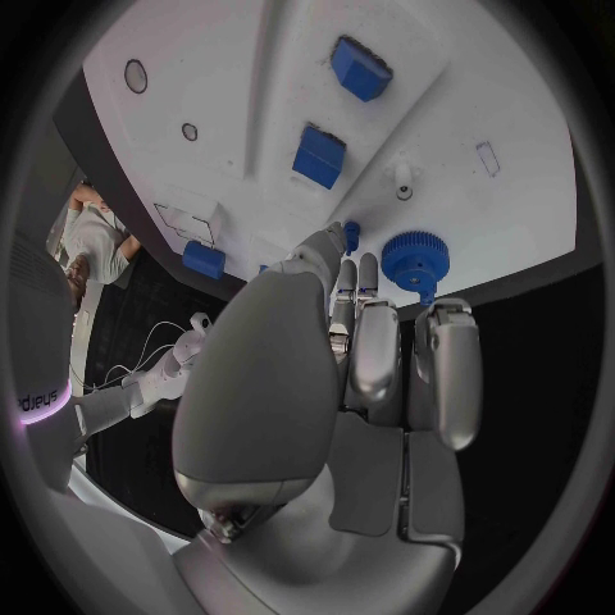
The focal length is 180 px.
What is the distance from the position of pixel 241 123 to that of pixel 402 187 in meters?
0.09

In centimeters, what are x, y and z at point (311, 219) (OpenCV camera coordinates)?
(0.3, -5.9, 13.4)

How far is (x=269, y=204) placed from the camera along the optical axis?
0.13m

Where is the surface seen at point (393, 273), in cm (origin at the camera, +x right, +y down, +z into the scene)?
(7.8, -2.7, 14.5)

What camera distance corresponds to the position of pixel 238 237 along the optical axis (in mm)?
193

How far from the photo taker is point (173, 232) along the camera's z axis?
21.1 cm

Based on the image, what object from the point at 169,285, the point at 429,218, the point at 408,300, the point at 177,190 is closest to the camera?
the point at 429,218

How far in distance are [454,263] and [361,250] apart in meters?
0.09

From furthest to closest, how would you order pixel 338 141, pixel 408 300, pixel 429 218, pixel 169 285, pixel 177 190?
pixel 169 285 > pixel 408 300 > pixel 177 190 > pixel 429 218 > pixel 338 141

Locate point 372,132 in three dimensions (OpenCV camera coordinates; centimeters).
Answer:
(3.1, -6.9, 6.4)

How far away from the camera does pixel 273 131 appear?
0.08 metres

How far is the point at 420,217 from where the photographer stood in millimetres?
102

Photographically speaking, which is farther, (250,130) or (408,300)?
(408,300)

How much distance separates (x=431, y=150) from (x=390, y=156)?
23mm

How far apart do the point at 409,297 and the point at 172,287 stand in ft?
4.61

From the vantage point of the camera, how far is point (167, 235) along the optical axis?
223mm

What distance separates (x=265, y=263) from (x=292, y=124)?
150 mm

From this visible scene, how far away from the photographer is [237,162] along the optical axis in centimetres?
9.4

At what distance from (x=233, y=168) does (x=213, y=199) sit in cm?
5.6

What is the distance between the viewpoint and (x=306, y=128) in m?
0.07

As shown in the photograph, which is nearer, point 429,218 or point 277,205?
point 429,218

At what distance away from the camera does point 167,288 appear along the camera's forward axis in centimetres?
101.6

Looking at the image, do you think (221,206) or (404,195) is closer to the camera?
(404,195)
